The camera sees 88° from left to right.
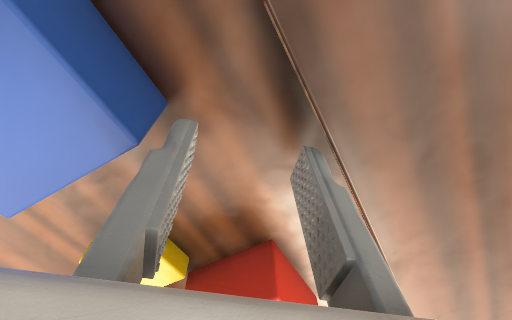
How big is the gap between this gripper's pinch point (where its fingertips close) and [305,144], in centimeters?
3.3

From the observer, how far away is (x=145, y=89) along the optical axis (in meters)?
0.119

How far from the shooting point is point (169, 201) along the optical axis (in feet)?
0.260

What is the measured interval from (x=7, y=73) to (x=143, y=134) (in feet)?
0.141

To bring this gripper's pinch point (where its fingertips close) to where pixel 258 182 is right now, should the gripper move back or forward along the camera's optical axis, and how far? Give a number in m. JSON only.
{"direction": "forward", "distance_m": 0.018}

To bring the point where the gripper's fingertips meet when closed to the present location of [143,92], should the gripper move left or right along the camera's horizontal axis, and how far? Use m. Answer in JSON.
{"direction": "left", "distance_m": 0.045}

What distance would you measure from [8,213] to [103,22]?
0.297 ft

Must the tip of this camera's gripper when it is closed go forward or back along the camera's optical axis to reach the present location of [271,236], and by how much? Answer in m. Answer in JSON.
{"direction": "forward", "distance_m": 0.044}

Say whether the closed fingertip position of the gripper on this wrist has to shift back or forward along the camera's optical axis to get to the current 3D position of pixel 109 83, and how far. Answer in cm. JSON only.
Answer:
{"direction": "back", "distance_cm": 4.8}

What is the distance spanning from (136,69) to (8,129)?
0.052m

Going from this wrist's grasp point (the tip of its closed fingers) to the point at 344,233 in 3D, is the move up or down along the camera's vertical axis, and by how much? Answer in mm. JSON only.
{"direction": "down", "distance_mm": 33}

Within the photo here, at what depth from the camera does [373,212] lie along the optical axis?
0.480ft

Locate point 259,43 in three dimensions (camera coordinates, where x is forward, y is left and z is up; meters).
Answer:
(0.122, -0.002, 0.054)

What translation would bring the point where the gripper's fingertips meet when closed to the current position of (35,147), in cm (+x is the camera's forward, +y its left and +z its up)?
(-4.9, 7.6, -0.4)

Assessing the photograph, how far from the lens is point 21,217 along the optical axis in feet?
0.570

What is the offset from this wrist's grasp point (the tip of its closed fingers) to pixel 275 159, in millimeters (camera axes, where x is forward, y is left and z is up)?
(10, -16, -9)

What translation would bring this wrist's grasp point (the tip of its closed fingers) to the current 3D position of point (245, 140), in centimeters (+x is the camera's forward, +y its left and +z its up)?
(0.3, 0.1, 0.2)

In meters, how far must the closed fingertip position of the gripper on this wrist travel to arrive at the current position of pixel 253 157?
0.012

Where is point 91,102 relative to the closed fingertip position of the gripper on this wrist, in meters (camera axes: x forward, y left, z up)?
(-0.057, 0.050, 0.010)

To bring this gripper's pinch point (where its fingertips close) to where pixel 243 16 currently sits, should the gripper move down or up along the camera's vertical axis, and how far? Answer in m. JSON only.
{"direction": "up", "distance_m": 0.054}
